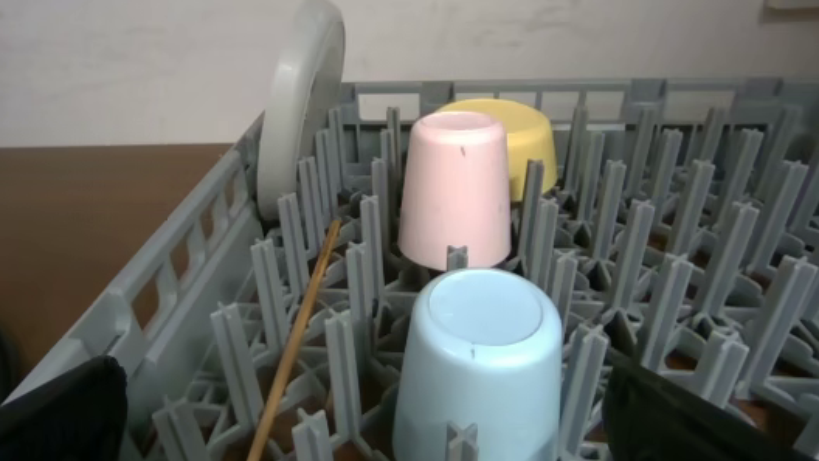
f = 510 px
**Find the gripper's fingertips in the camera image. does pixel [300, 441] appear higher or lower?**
lower

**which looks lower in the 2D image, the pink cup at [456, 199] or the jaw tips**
the jaw tips

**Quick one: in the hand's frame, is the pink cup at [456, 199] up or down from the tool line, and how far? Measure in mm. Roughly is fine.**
down: 52

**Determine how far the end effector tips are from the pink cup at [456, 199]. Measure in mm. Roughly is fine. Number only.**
213

